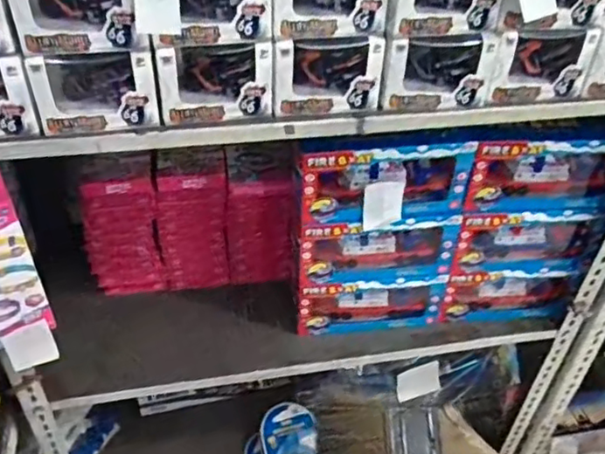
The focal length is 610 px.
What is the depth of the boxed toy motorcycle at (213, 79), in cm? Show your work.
Opposite edges: (158, 83), (272, 83)
Physical span: about 12.2 cm
Span in pixels = 272 - 158 = 114 px
Distance from the camera = focal length * physical span / span in pixels = 610 * 12.2 / 114 = 65.3 cm
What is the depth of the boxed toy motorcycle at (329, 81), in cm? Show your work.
Opposite edges: (274, 76), (381, 76)
Physical span: about 11.9 cm
Span in pixels = 381 - 274 = 107 px
Distance from the camera = focal length * physical span / span in pixels = 610 * 11.9 / 107 = 67.8 cm
